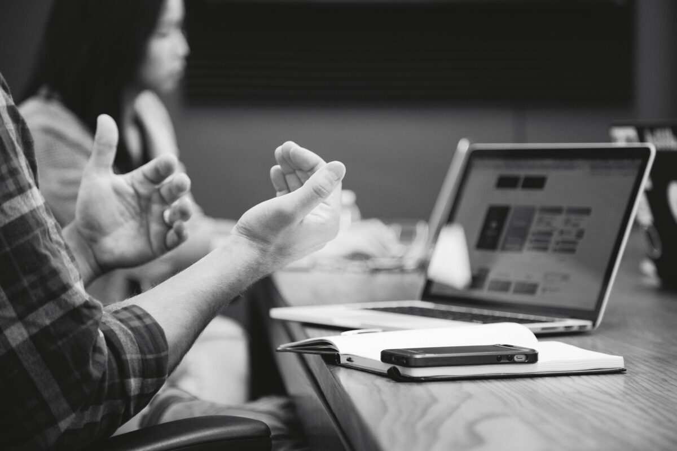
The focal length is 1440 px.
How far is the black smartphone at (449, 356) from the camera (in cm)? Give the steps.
Opposite edges: (380, 358), (538, 353)
True size parallel to the image plane ≈ 12.5 cm
Size in pixels = √((538 - 380)² + (358 - 353)²) = 158 px
Depth = focal length · true size / size in pixels = 1440 · 12.5 / 158 = 113.9 cm
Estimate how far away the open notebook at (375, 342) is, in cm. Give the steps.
Opposite edges: (278, 349), (623, 370)
True size parallel to the image plane ≈ 28.5 cm
Size in pixels = √((623 - 278)² + (370 - 349)²) = 346 px
Depth = focal length · true size / size in pixels = 1440 · 28.5 / 346 = 118.6 cm
